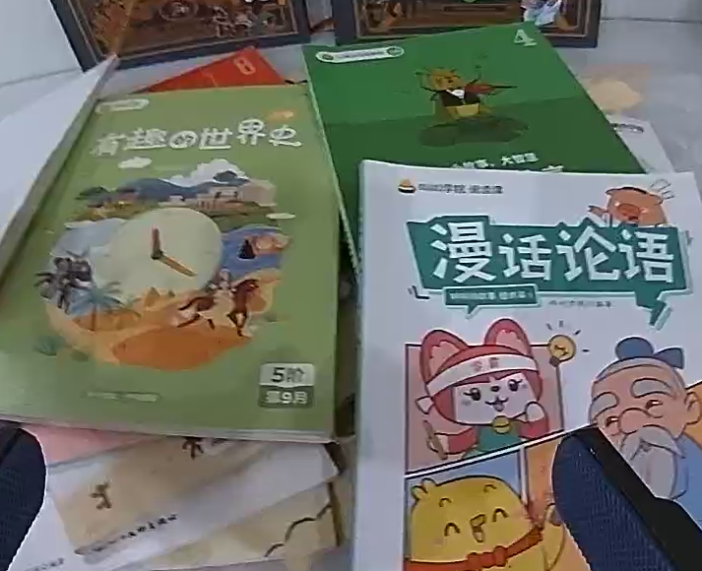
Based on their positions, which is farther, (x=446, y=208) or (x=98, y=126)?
(x=98, y=126)

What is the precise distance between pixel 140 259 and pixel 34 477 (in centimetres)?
18.1

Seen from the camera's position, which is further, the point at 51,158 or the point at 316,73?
the point at 316,73

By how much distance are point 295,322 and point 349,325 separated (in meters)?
0.022

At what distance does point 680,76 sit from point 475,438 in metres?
0.332

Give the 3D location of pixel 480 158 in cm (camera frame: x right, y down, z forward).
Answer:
(6.8, -6.4, 30.3)

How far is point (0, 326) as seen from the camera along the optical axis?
24.9 centimetres

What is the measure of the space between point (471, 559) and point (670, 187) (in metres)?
0.197

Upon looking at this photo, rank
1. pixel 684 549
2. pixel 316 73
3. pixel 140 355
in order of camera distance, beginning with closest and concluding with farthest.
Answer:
pixel 684 549
pixel 140 355
pixel 316 73

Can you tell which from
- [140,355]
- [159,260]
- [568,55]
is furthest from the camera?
[568,55]

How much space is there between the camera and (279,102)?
0.339 meters

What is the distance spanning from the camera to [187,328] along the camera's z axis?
0.796 ft

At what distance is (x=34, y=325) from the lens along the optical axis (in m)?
0.248

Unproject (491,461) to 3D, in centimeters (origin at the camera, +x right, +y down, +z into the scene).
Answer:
(5.1, 6.3, 20.8)

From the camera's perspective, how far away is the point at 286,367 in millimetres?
230

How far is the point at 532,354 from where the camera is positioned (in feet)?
0.747

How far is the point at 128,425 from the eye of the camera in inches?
8.58

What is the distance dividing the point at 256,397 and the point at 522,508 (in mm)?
106

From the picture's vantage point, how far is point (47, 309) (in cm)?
25.2

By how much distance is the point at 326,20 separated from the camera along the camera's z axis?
1.435ft

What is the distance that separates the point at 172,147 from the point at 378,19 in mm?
189

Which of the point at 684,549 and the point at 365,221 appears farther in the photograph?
the point at 365,221

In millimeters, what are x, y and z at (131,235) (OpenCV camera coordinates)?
(-106, -24, 278)
